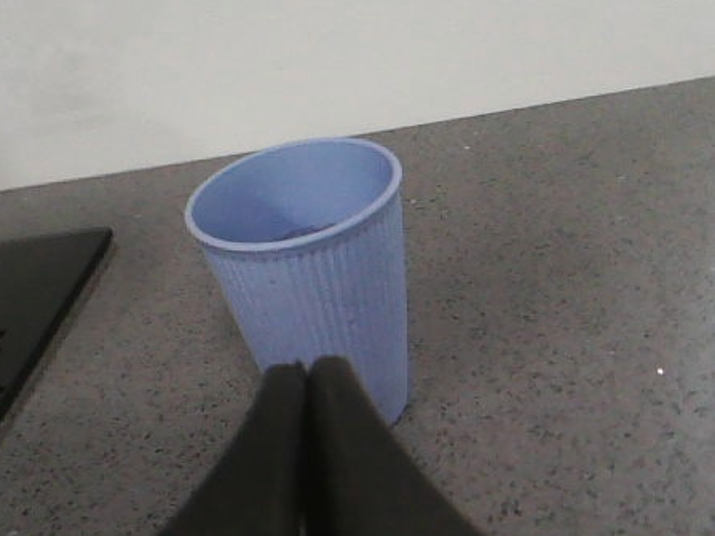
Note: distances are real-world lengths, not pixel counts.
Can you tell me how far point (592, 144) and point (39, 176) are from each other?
1.381 feet

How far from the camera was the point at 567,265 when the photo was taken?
0.398 m

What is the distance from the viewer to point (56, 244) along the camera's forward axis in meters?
0.506

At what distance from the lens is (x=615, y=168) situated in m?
0.466

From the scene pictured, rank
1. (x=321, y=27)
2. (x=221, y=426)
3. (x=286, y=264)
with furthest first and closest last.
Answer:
(x=321, y=27) > (x=221, y=426) > (x=286, y=264)

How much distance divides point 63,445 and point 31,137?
323 millimetres

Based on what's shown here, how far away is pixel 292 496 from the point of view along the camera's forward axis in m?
0.081

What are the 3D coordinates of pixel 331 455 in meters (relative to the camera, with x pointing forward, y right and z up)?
(0.088, -0.003, -0.021)

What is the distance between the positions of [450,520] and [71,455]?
0.313m

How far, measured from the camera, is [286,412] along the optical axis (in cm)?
9.6

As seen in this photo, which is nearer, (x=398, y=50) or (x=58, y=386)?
(x=58, y=386)

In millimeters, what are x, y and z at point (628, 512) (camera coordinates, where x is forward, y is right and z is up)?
(278, 91, -82)

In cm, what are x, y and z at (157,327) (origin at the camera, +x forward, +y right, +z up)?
(42.2, -10.9, -3.2)

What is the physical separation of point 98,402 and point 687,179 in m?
0.334

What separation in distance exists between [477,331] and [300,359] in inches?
4.37

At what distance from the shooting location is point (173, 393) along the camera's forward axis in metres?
0.375

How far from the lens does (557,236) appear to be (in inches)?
16.58

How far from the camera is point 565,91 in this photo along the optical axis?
0.559 m

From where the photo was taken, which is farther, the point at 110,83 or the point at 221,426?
the point at 110,83

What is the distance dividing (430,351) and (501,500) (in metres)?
0.086

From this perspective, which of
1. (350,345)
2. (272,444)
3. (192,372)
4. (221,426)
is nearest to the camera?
(272,444)

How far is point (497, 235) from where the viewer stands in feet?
1.424
